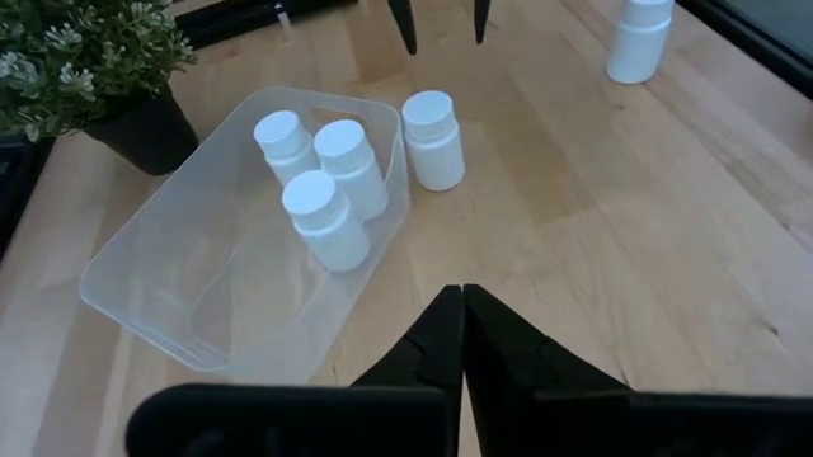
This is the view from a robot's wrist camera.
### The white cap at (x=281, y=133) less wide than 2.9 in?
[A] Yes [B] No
[A]

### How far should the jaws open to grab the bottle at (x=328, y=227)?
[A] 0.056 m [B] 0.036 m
[B]

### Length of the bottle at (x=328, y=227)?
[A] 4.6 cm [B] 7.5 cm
[B]

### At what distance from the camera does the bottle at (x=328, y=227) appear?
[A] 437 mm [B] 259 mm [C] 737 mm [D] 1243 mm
[B]

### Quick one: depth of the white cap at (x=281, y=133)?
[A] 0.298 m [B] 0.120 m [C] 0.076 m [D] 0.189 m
[A]

